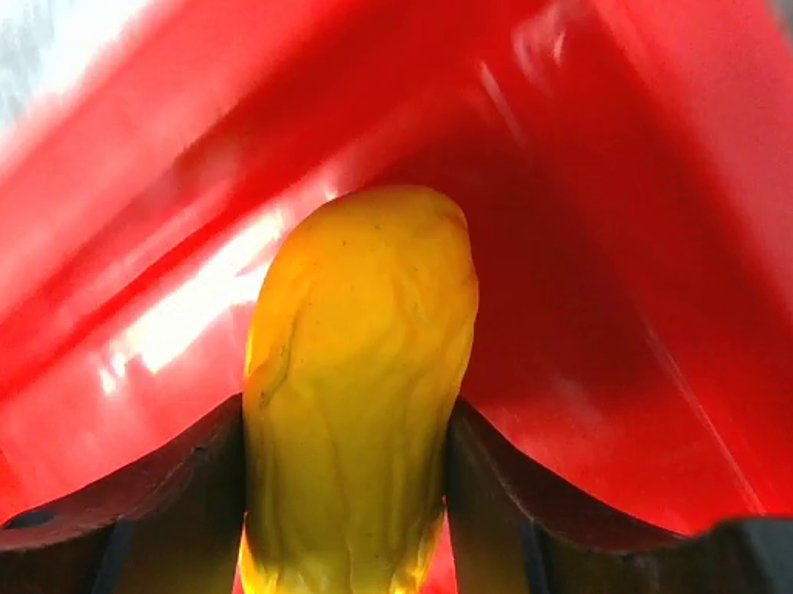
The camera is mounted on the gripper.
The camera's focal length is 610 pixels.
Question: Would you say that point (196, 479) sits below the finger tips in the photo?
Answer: yes

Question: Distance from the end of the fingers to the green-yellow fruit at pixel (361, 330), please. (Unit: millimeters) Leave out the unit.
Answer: 42

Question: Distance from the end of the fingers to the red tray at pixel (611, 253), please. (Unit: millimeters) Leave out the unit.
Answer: 72

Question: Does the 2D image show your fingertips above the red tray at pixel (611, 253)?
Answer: no

